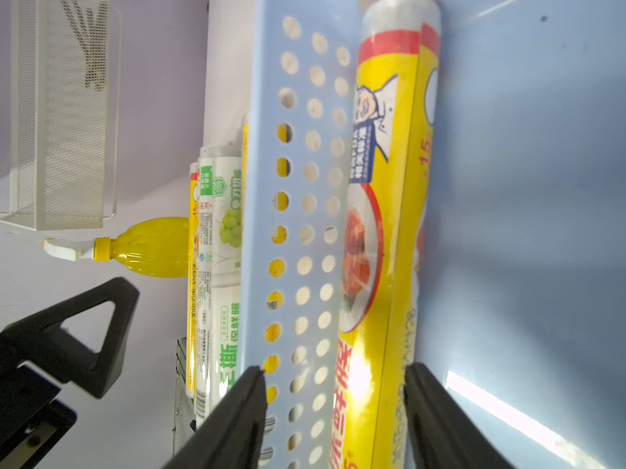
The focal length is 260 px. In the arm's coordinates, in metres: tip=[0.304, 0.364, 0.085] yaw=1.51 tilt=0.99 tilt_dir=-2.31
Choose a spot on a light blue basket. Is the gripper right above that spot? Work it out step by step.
Light blue basket: pixel (307, 31)
Where the gripper would land: (431, 342)
Error right in the picture ≈ -0.029 m
Error up in the picture ≈ 0.148 m
Picture right, in the arm's axes = (cos(yaw), sin(yaw)) = (cos(1.51), sin(1.51)) = (0.061, 0.998)
Picture up, in the arm's axes = (-sin(yaw), cos(yaw)) = (-0.998, 0.061)
Move = error right * picture right + error up * picture up = -0.029 * (0.061, 0.998) + 0.148 * (-0.998, 0.061) = (-0.149, -0.020) m
Goal = tip + move = (0.304, 0.364) + (-0.149, -0.020) = (0.155, 0.344) m
Length of the move = sqrt((-0.149)^2 + (-0.020)^2) = 0.150 m
Lined up (within 0.02 m)? 0.150 >= 0.02, so no
